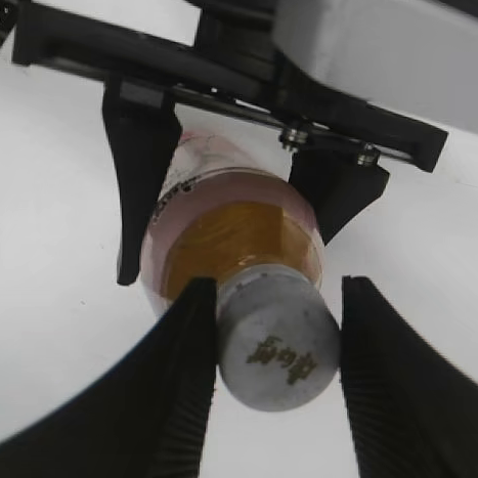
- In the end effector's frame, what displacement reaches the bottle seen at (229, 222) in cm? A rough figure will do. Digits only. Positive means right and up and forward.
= (-1, 1, 3)
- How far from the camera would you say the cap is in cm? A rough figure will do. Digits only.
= 11
